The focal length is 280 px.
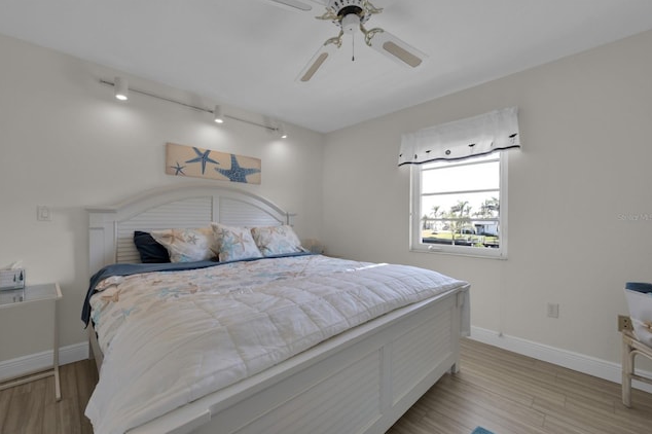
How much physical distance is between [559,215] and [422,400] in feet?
5.90

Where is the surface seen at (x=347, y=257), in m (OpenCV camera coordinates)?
(0.29, 0.55, 3.82)

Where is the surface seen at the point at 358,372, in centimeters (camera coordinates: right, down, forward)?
(14, 69, 125)

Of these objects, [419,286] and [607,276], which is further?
[607,276]

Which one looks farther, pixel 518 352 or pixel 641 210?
pixel 518 352

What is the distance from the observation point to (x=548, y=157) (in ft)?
7.56

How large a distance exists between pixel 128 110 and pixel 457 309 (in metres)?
3.23

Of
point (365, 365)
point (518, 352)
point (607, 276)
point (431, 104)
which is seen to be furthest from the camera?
point (431, 104)

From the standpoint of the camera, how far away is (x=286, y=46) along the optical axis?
2.10m

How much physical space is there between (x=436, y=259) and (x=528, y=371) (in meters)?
1.17

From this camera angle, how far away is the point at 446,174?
296 centimetres

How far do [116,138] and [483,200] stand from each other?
11.2 feet

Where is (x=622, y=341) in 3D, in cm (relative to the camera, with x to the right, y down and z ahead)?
(187, 79, 176)

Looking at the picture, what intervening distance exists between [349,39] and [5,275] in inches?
111

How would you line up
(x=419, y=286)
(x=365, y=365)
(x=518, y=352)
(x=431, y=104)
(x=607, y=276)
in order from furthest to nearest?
(x=431, y=104), (x=518, y=352), (x=607, y=276), (x=419, y=286), (x=365, y=365)

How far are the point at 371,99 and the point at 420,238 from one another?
1.61 m

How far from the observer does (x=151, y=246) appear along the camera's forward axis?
2.40 meters

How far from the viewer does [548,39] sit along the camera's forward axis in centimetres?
200

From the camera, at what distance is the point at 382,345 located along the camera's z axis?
1355mm

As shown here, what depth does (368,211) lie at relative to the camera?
3601 millimetres

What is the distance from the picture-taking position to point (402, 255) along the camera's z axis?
10.6ft

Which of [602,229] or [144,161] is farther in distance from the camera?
[144,161]

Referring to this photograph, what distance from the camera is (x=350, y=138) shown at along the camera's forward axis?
151 inches
